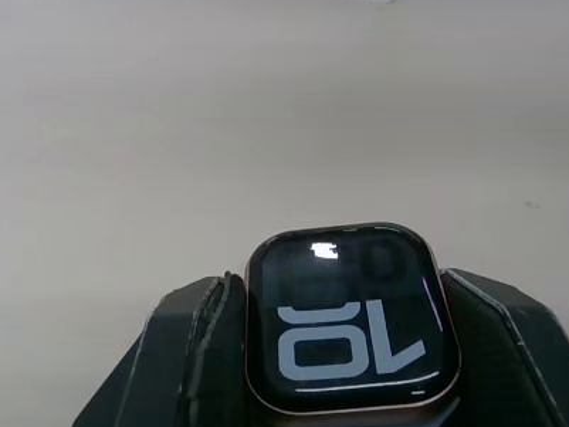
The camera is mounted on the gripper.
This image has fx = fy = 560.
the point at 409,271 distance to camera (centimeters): 9.5
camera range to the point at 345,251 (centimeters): 10.0
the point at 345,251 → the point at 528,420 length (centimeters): 4.5
